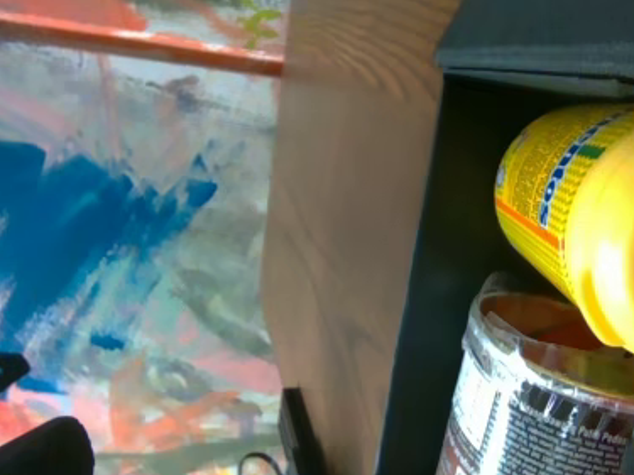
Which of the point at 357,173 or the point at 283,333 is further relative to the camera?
the point at 283,333

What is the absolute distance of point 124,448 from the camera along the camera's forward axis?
3.890ft

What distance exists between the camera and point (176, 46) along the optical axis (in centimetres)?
88.3

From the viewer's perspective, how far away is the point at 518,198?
0.150 m

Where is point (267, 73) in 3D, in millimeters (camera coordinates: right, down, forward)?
(-78, -270, 924)

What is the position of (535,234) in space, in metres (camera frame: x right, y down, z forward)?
(0.057, -0.001, 0.138)

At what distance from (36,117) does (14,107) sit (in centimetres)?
3.2

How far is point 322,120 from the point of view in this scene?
0.627m

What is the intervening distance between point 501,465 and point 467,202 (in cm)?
8.4

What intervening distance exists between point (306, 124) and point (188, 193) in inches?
14.02

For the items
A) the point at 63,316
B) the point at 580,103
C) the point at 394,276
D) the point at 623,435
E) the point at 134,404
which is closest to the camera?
the point at 623,435

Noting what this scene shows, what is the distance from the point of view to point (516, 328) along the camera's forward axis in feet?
0.505

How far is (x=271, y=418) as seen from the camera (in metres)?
1.237

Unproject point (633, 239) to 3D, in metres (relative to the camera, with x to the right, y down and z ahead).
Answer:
(0.058, 0.000, 0.096)

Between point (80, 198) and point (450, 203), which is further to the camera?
point (80, 198)

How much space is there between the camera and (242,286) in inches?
42.41

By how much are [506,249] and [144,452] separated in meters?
1.197

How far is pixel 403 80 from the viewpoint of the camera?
0.402 meters

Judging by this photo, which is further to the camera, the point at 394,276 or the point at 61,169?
the point at 61,169

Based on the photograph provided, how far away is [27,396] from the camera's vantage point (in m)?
1.086

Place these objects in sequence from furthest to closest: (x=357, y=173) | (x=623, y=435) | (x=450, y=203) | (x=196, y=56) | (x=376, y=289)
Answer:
(x=196, y=56)
(x=357, y=173)
(x=376, y=289)
(x=450, y=203)
(x=623, y=435)

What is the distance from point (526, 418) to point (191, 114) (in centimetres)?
86.4

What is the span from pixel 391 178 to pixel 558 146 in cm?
28.5
